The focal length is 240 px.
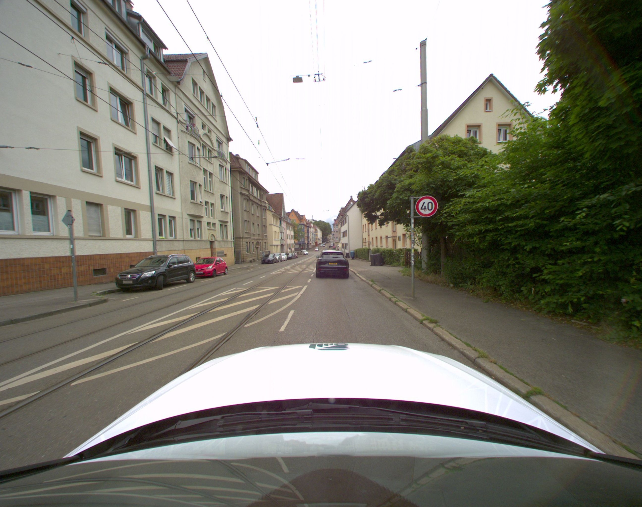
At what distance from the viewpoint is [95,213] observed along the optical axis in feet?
40.8

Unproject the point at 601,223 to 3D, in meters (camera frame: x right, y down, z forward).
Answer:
(4.06, -0.42, 3.53)

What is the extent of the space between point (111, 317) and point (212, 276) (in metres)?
10.7

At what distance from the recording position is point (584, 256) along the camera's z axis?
3738 mm

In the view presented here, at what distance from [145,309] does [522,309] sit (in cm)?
994

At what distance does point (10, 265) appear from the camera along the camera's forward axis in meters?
8.86

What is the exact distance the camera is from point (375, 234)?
36.8 meters

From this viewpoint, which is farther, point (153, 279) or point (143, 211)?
point (143, 211)

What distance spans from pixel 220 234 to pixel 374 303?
2447 cm

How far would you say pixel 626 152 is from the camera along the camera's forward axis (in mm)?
2735

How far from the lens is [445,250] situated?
9.71 m

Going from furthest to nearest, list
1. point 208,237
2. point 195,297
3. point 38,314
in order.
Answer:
point 208,237 > point 195,297 > point 38,314

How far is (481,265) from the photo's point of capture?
263 inches

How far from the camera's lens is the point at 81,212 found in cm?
1154

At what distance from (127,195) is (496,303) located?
18.6m

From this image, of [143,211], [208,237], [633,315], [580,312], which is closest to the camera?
[633,315]

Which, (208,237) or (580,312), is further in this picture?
(208,237)

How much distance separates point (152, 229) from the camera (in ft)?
53.0

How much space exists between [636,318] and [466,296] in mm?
3739

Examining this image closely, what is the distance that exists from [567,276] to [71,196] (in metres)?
17.7

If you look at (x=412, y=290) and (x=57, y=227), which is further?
(x=57, y=227)

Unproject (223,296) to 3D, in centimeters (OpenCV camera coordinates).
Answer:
(-377, 161, 886)

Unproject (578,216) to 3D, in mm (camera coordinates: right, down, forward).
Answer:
(4071, -557, 3863)
